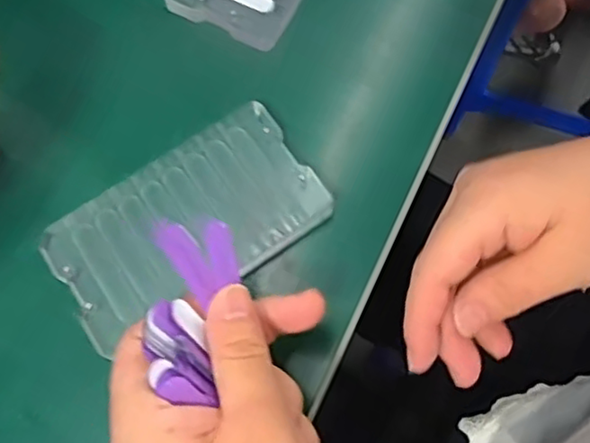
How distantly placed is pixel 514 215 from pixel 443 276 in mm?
37

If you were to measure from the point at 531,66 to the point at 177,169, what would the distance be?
0.852 m

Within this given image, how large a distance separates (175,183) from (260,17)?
99 millimetres

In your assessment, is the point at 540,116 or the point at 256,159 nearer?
the point at 256,159

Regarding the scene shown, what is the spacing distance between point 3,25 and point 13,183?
9.0 centimetres

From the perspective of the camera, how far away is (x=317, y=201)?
29.4 centimetres

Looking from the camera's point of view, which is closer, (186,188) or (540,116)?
(186,188)

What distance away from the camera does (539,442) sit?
1.240 ft

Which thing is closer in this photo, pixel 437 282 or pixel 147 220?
pixel 437 282

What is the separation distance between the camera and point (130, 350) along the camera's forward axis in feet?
0.762

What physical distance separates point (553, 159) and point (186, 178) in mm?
162

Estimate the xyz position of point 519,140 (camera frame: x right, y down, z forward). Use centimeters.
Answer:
(35.5, -12.8, 100.0)

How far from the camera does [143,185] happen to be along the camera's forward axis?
0.983ft

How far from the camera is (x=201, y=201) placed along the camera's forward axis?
11.80 inches

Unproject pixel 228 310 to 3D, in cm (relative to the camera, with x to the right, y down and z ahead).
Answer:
(-2.4, 3.2, 23.9)

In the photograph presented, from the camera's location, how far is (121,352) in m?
0.235

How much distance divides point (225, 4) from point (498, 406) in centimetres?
28.8

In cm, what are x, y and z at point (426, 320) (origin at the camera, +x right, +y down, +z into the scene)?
(5.4, 4.0, 26.7)

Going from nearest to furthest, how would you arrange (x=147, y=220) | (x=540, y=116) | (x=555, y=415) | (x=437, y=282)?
(x=437, y=282), (x=147, y=220), (x=555, y=415), (x=540, y=116)

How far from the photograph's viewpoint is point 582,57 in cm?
102.5

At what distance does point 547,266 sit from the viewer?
0.255m

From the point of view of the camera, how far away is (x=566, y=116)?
36.04 inches

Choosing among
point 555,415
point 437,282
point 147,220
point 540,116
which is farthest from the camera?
point 540,116
